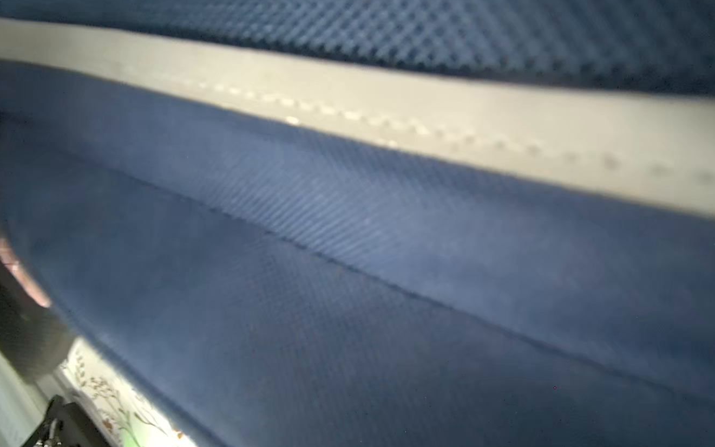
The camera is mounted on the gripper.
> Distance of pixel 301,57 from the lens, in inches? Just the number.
2.1
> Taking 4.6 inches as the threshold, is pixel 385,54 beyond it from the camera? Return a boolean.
False
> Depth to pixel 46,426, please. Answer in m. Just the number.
0.314
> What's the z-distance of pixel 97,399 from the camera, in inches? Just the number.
11.8
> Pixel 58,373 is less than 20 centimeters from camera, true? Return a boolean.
False
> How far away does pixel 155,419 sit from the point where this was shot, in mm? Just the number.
264
